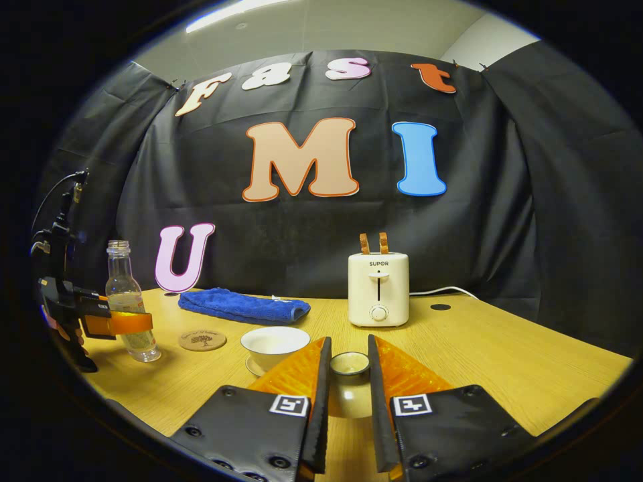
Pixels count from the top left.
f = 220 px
Query: Is pixel (318, 367) or is pixel (447, 290) the farther one from the camera?
Result: Pixel (447, 290)
Query: What is the true 3D distance from the teacup lid at (349, 377) to pixel (224, 270)?
Result: 756 mm
Query: How far is the teacup lid at (349, 377) from me, looking through this camera?
Result: 101 mm
Query: What's the camera's distance to pixel (228, 175)?
Result: 724 mm
